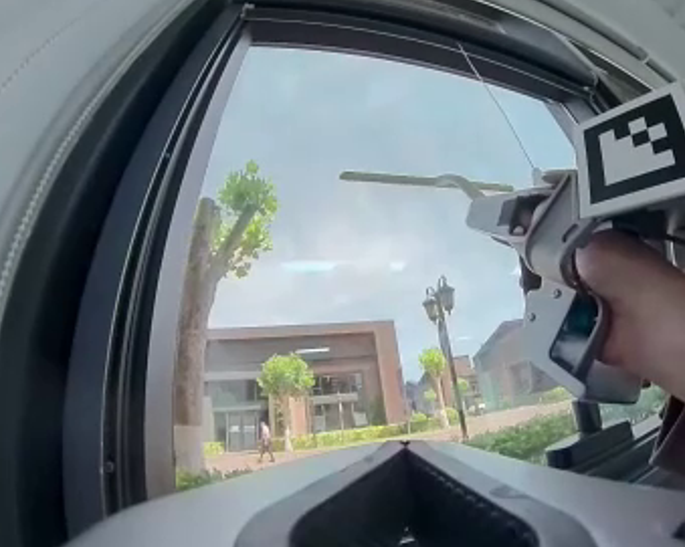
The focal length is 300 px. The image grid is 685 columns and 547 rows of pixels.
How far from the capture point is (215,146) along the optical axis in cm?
38.2

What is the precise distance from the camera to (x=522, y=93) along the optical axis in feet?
1.912

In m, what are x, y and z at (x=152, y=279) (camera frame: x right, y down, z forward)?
(-0.150, 0.003, 0.232)

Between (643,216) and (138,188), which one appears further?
(138,188)

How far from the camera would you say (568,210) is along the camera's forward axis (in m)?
0.129

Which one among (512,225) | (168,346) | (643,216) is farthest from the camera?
(168,346)

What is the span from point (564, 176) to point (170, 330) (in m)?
0.302

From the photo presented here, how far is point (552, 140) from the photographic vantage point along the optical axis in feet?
1.735

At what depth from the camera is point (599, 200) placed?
110 millimetres

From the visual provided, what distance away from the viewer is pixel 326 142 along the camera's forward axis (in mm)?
428

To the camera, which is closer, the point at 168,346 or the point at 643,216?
the point at 643,216

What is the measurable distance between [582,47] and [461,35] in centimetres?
49.5

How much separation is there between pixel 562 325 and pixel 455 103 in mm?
531

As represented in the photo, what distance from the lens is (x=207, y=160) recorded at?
351 mm

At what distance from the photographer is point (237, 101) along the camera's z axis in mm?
447

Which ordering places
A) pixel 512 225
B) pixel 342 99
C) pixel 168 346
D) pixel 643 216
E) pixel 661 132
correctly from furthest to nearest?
1. pixel 342 99
2. pixel 168 346
3. pixel 512 225
4. pixel 643 216
5. pixel 661 132

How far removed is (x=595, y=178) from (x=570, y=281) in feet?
0.178

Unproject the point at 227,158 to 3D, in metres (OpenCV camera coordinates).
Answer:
(-0.154, -0.150, 0.393)

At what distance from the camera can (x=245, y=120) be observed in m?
0.432

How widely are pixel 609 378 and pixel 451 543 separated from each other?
12.8cm

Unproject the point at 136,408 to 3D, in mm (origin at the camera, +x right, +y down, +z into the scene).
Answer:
(-144, 88, 186)

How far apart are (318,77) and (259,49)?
0.485 feet

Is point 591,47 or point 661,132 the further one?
point 591,47
